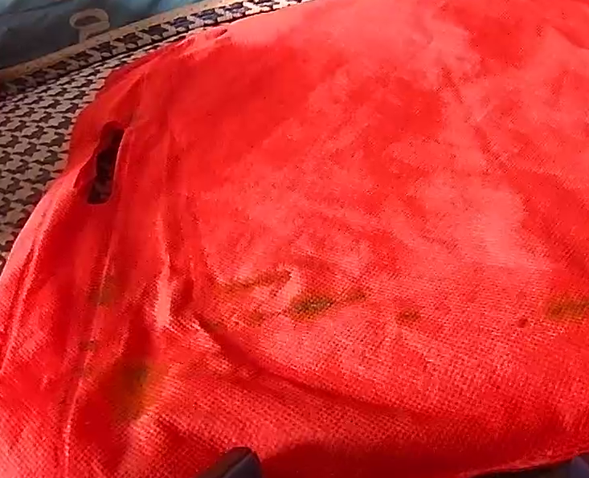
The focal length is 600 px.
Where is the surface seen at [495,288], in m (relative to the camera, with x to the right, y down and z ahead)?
(0.073, 0.017, 0.209)

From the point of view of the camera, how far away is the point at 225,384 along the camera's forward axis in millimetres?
191

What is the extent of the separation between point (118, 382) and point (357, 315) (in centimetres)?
8.9

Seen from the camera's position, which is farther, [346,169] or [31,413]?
[346,169]

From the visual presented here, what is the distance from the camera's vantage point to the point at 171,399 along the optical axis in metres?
0.19

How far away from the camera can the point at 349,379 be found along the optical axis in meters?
0.19

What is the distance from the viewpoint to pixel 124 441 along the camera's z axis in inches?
7.09

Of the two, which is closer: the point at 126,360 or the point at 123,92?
the point at 126,360

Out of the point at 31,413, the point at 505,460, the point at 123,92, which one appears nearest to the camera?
the point at 505,460

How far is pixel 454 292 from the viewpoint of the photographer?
0.21 meters

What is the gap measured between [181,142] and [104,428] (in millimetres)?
184

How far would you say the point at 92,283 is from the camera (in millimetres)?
250

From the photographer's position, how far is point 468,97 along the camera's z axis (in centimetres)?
32.7

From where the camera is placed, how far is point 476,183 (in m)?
0.27

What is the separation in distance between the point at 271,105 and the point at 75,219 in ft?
0.43

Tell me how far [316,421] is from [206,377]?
0.147 ft

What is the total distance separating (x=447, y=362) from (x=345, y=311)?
1.82 inches

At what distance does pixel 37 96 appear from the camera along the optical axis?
48.4cm

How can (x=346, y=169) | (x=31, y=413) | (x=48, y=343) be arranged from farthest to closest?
(x=346, y=169) → (x=48, y=343) → (x=31, y=413)

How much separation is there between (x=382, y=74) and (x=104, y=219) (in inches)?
7.26

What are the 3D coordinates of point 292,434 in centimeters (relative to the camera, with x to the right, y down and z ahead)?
(-0.1, 5.6, 16.8)

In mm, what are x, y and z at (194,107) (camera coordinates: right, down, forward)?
(-62, -79, 352)
